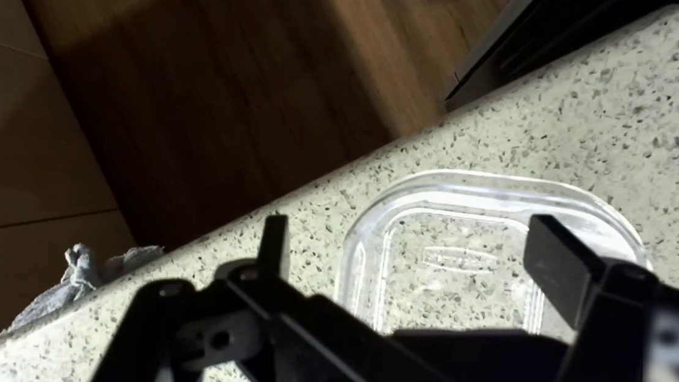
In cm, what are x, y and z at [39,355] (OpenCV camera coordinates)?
(-20.8, 11.4, 30.6)

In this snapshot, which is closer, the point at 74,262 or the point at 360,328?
the point at 360,328

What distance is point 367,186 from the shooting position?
0.277 m

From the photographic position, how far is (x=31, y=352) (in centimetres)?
30.7

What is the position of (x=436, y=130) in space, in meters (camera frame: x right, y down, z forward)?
(0.058, -0.036, 0.273)

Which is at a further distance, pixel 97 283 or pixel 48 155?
pixel 48 155

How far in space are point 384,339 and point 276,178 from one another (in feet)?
3.508

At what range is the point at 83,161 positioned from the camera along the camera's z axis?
104.9 centimetres

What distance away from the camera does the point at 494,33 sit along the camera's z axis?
22.19 inches

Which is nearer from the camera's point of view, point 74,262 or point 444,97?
point 74,262

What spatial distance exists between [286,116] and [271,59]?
5.81 inches

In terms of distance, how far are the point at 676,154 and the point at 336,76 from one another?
3.014 ft

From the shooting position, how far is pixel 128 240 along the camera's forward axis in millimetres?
1068

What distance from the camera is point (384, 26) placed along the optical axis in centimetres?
109.9

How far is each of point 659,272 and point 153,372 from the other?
11.07 inches

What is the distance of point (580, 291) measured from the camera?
0.132m

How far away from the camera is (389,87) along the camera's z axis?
1.101 metres

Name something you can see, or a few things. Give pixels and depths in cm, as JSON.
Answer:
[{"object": "pale speckled counter", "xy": [661, 147], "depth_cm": 25.7}]
